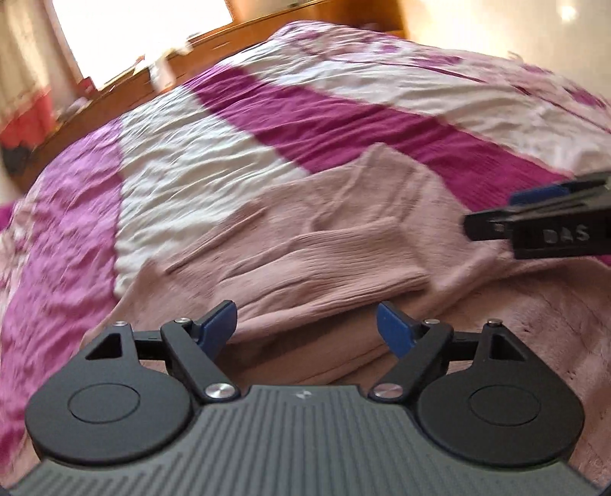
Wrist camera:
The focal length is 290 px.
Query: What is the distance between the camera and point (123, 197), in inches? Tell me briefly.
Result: The camera is separated from point (123, 197) by 20.2 inches.
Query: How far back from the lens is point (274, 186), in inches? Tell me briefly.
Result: Point (274, 186) appears at a camera distance of 12.5 inches.
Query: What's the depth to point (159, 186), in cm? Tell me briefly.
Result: In this image, the depth of point (159, 186) is roughly 47.0 centimeters.
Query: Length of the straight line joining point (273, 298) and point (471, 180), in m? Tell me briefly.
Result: The segment joining point (273, 298) and point (471, 180) has a length of 0.222 meters.
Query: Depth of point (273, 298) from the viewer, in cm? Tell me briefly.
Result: The camera sees point (273, 298) at a depth of 18.6 centimeters.
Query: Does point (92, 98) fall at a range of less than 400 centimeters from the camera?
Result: Yes.
